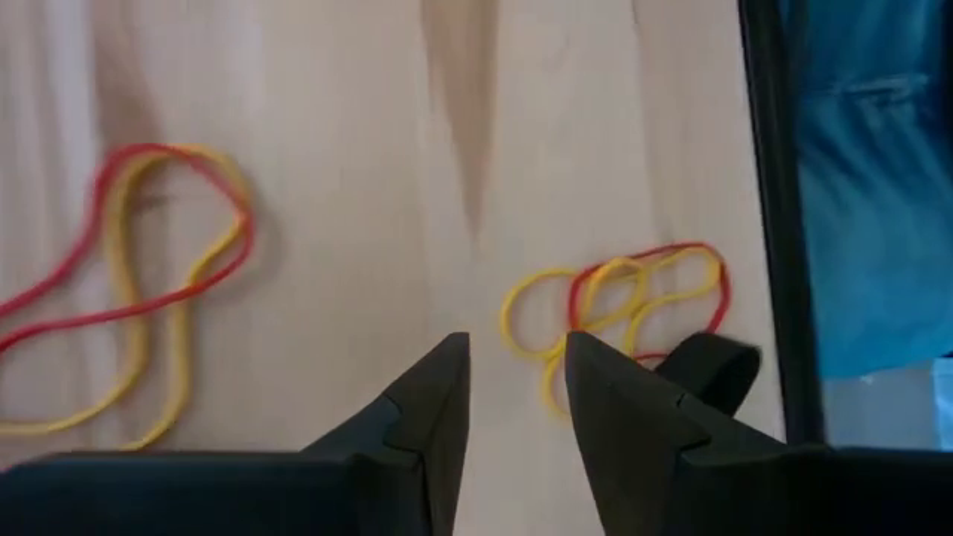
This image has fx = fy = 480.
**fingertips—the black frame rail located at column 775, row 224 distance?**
~5.9 inches

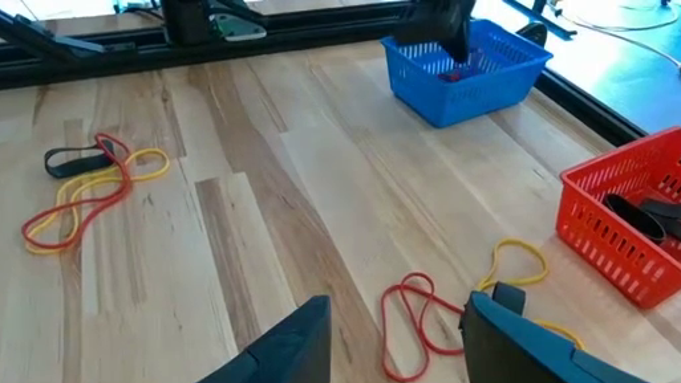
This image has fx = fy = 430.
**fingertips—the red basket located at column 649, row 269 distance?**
~9.7 inches

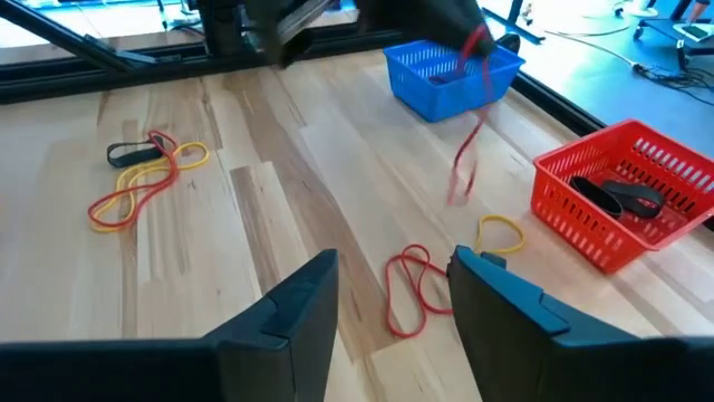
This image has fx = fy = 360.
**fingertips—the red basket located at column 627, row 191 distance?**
~13.4 inches

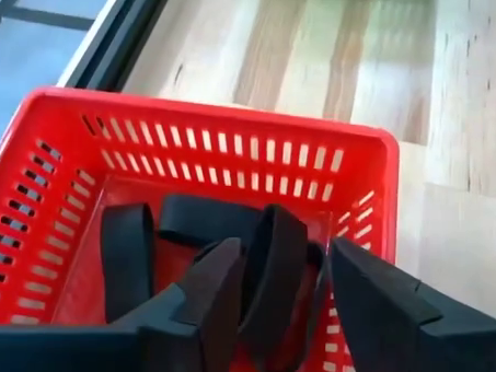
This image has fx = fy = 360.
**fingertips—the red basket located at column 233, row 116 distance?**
~2.3 inches

